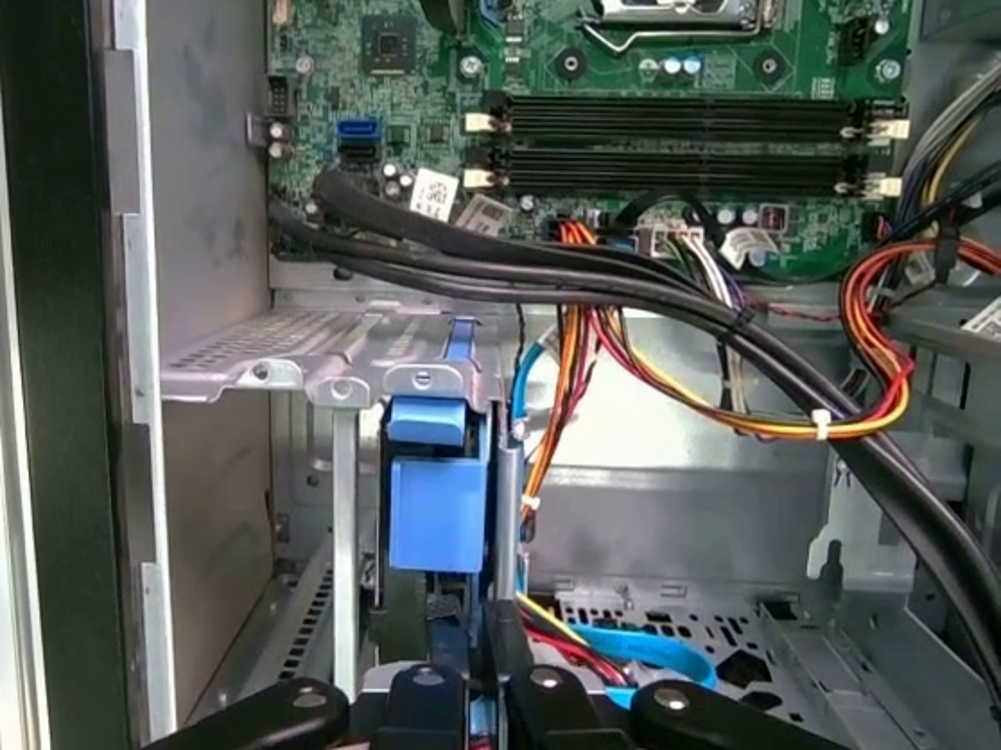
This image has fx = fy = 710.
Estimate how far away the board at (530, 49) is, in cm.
27.4
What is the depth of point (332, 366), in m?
0.170
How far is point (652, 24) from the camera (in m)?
0.271
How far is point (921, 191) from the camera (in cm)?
26.6
